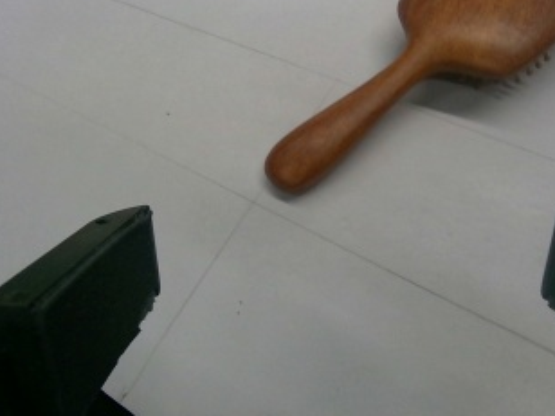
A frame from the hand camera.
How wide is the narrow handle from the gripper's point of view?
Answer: That'd be about 2.3 centimeters.
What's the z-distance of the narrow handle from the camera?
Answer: Around 19.7 centimeters.
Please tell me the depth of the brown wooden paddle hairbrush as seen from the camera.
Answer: It's roughly 19.6 centimeters from the lens.
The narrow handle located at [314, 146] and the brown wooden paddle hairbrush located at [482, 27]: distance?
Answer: Roughly 10.3 centimeters.
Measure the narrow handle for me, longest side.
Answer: 10.0 centimeters or so.
